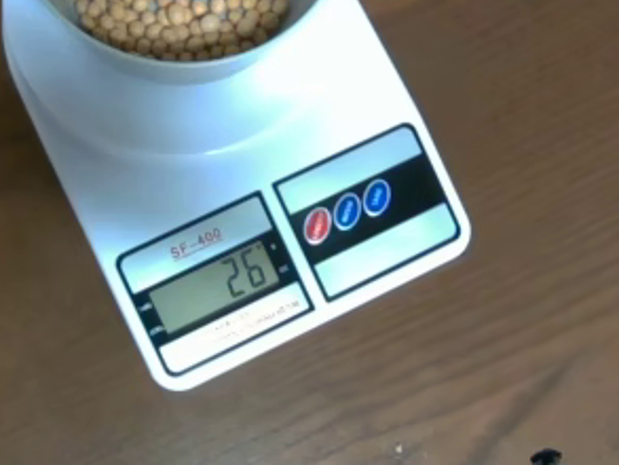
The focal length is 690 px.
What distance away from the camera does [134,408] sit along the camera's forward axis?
11.24 inches

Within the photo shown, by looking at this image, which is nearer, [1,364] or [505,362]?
[1,364]

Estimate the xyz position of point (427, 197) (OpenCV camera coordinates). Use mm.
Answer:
(49, -15, 310)

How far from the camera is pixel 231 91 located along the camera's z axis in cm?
27.6

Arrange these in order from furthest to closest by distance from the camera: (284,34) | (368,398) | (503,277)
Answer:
(503,277), (368,398), (284,34)

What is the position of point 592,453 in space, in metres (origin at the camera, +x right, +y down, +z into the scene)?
(0.124, 0.099, 0.323)

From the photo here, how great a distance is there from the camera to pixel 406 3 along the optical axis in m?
0.35

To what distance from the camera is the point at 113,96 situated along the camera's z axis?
26.8 cm

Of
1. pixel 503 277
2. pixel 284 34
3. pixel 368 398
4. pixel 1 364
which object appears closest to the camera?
pixel 284 34

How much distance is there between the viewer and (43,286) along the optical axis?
0.29 m

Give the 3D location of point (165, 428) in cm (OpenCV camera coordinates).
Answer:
(-6.2, 8.4, 28.7)

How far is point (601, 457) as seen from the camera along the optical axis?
32.3 cm

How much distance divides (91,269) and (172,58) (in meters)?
0.10

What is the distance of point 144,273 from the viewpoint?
27.7cm

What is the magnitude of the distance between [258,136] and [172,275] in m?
0.07

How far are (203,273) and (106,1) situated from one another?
11.6 cm

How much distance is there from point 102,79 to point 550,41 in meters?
0.22

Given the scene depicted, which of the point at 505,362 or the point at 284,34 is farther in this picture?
the point at 505,362

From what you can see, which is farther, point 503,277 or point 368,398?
point 503,277

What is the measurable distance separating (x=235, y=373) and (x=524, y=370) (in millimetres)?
131

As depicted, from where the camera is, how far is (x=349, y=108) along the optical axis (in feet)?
1.00

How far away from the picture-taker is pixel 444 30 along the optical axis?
348 millimetres

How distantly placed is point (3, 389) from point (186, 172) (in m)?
0.12
